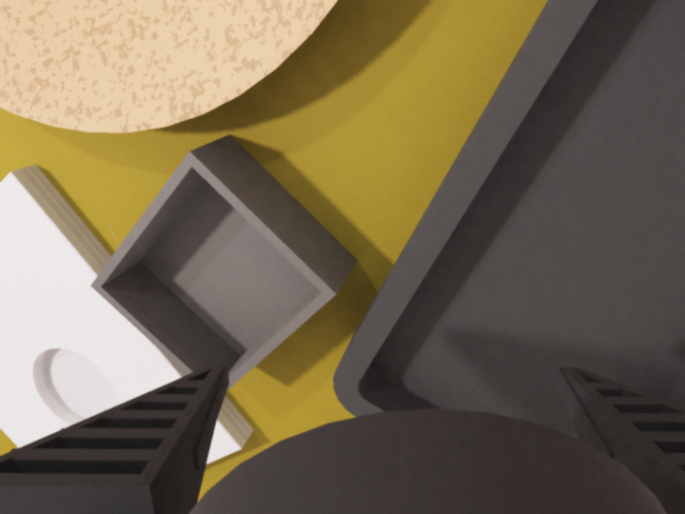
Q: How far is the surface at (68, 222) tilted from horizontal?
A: 90 deg
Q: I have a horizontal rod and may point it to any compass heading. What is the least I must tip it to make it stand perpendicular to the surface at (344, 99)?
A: 90 deg
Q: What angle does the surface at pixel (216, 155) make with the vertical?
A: 0 deg
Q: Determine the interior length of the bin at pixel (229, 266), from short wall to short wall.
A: 6.3 cm
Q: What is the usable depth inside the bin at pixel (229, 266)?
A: 2.3 cm
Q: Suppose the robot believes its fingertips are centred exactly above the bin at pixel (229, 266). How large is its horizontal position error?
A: 7.1 cm
